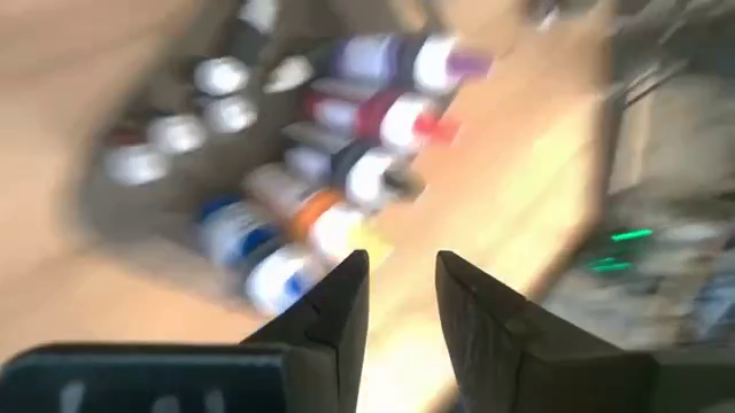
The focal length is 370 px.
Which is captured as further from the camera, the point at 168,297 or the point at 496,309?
the point at 168,297

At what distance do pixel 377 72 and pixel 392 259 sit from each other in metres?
0.22

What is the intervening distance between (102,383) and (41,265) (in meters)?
0.21

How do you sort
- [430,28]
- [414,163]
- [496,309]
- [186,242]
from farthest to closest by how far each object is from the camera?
[414,163] > [430,28] > [186,242] > [496,309]

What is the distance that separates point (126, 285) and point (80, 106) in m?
0.10

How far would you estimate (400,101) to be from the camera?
0.21 metres

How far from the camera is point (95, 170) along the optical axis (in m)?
0.19

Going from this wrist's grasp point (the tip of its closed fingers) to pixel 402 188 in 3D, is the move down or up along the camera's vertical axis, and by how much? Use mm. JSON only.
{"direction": "up", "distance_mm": 28}

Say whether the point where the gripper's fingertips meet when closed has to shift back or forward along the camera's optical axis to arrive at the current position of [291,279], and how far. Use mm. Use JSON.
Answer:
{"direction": "forward", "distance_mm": 87}

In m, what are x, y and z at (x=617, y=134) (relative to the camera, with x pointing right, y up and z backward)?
(0.476, 0.135, -0.701)

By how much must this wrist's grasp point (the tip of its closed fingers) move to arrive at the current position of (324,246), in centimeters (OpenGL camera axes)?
(-3.2, -0.2, -8.4)

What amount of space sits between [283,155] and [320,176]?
61 millimetres

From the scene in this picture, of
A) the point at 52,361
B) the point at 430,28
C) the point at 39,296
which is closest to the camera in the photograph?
the point at 52,361

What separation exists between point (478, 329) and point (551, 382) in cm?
2.4

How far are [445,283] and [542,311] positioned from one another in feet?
0.09

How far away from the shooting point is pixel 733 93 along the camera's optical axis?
50.7 centimetres

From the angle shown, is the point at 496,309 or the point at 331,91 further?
the point at 331,91

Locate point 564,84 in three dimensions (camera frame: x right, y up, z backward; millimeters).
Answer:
(276, 170, -516)

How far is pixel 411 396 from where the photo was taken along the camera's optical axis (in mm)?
532

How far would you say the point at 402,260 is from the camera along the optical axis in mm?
404

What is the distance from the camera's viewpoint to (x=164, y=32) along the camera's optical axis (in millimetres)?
193

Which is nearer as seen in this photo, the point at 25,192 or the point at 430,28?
the point at 25,192

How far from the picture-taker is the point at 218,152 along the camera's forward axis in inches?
9.15

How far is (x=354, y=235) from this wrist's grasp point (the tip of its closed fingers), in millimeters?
93

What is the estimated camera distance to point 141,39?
188mm

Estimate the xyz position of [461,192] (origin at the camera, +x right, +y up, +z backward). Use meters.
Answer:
(0.110, 0.016, -0.435)

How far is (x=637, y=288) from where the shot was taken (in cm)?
80.7
